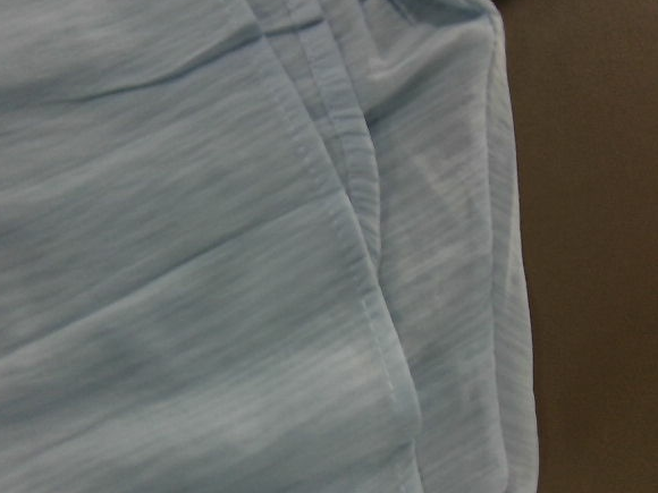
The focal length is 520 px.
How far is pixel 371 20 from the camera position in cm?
16.3

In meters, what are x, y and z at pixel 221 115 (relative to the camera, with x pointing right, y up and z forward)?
(-0.032, 0.040, 0.158)

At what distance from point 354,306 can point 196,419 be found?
57mm

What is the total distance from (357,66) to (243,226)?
0.198 ft

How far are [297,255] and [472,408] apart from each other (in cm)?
7.0

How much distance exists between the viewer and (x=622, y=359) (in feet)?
0.551

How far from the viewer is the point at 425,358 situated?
0.519 ft

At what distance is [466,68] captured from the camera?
0.547 feet

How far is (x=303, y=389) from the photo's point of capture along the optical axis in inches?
6.12

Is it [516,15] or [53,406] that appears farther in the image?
[516,15]

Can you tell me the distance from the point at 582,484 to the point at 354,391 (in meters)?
0.079

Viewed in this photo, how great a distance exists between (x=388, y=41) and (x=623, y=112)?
0.080 meters

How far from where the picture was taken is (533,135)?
169 millimetres

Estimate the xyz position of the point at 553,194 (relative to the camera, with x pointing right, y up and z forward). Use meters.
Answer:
(0.071, 0.017, 0.168)

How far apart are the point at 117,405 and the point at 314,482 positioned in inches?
2.44

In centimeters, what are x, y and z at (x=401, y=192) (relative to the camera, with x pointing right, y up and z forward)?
(2.2, 1.7, 16.2)

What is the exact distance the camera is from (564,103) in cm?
17.0

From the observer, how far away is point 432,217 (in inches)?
6.42

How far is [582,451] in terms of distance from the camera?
16.5cm
